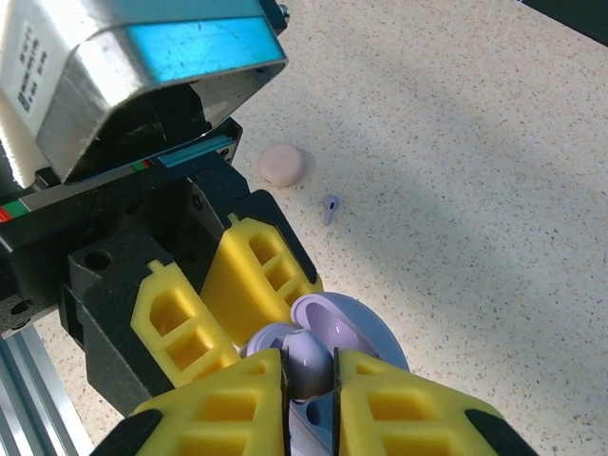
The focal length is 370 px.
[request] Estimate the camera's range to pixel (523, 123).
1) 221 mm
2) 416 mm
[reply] 2) 416 mm
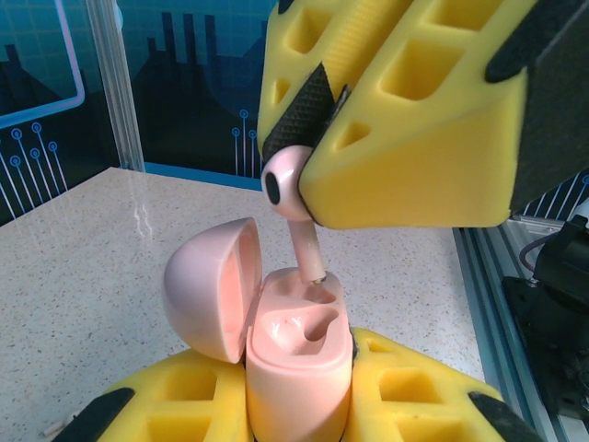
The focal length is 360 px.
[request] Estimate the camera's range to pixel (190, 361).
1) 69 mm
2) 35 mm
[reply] 1) 69 mm
